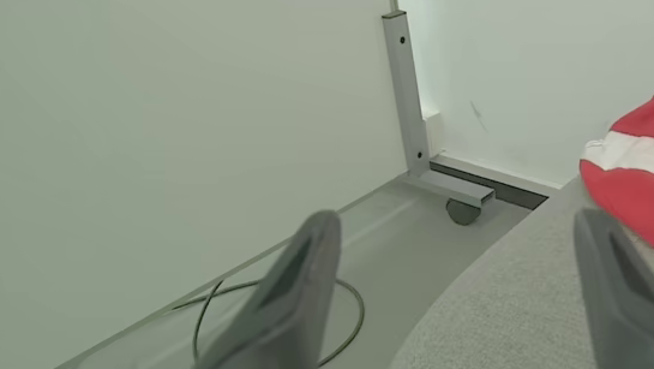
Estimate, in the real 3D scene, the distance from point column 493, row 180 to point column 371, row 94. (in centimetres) 28 centimetres
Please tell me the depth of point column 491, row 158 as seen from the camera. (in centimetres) 107 centimetres
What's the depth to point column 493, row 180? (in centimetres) 106 centimetres
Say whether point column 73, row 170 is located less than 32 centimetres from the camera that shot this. No
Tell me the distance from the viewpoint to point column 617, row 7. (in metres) 0.78 metres
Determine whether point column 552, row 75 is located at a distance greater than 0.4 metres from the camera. Yes
